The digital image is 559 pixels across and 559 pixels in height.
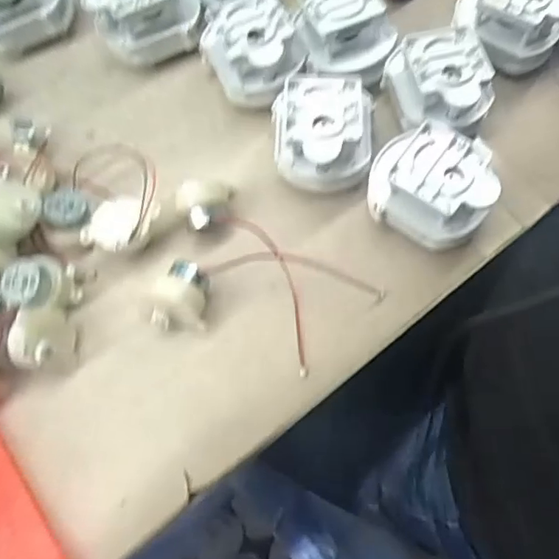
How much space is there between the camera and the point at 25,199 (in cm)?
30.2

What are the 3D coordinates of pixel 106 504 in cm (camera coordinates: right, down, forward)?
(-8.5, 11.1, 29.1)

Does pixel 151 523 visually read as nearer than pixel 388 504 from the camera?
Yes

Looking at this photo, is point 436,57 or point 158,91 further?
point 158,91

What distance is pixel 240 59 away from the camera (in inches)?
12.19

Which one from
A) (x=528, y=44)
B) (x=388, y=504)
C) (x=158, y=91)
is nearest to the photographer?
(x=528, y=44)

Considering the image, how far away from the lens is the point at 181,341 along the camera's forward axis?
1.032ft

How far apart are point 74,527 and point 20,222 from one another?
15.7cm

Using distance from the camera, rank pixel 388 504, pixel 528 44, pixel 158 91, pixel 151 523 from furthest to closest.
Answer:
pixel 388 504 → pixel 158 91 → pixel 528 44 → pixel 151 523

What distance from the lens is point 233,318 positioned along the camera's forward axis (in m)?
0.316

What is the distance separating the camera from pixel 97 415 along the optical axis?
1.008ft

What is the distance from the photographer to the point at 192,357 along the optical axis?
31.2 centimetres

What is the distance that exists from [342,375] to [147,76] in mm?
235

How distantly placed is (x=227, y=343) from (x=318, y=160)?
11.6cm

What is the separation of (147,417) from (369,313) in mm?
133

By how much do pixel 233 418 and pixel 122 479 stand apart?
6.2 centimetres

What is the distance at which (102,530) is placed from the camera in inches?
11.27

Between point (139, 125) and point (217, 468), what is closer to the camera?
point (217, 468)

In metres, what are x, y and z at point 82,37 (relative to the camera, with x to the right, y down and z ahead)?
(-0.140, -0.173, 0.379)

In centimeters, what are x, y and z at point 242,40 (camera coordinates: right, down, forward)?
(-2.2, -14.4, 31.1)

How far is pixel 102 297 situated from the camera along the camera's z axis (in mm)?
327

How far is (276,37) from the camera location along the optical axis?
30.9 cm

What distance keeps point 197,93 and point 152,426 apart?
0.693ft
